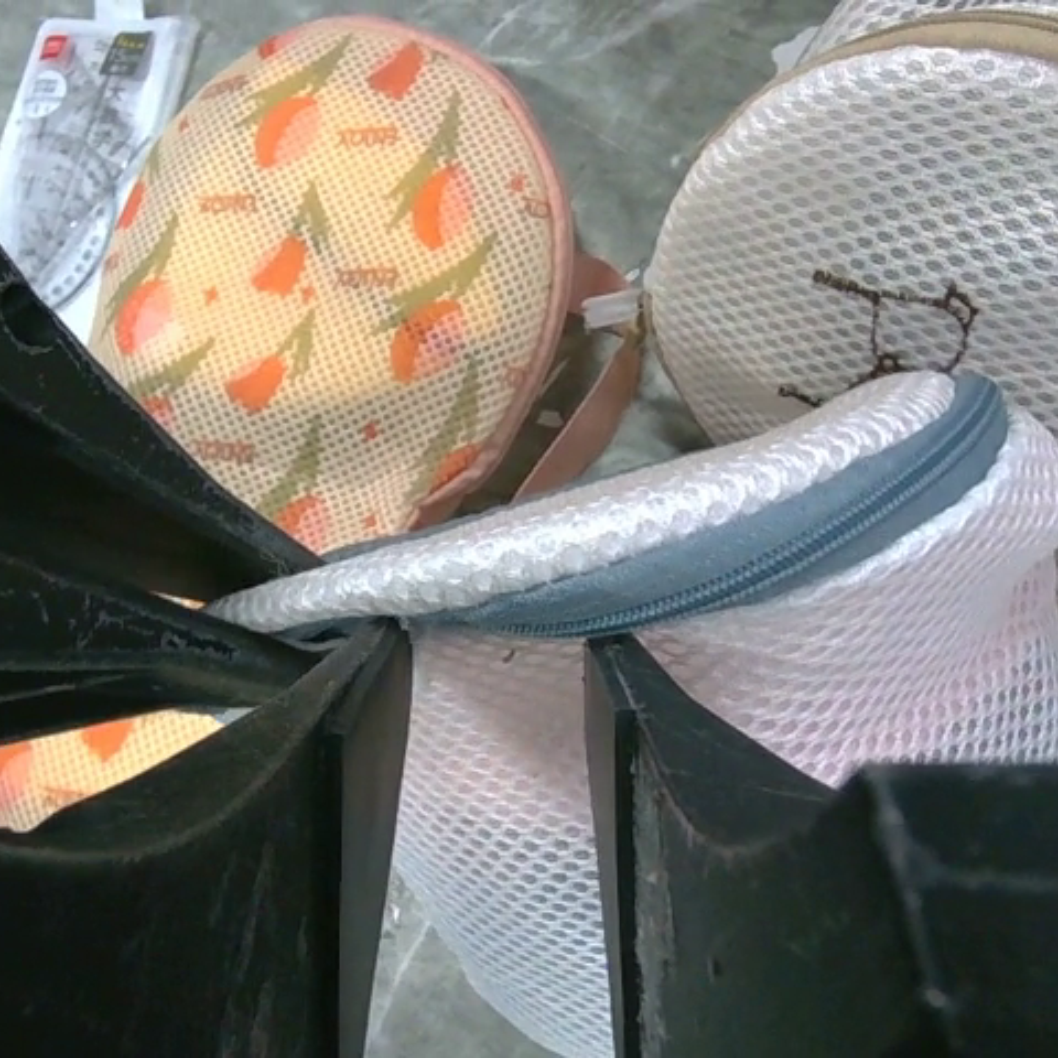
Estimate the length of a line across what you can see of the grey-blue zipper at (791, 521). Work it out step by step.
Physical span ≈ 7.4 cm
Opposite edges: (540, 636), (1008, 424)
Span in the image = √((1008 - 540)² + (636 - 424)²) = 514 px
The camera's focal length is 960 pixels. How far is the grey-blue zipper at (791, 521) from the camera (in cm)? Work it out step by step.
Distance from the camera = focal length · physical span / span in the image = 960 · 7.4 / 514 = 13.8 cm
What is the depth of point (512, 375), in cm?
30.7
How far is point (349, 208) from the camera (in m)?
0.327
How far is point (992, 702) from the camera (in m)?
0.163
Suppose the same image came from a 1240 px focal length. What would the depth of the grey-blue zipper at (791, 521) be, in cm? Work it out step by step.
Distance from the camera = focal length · physical span / span in the image = 1240 · 7.4 / 514 = 17.9 cm
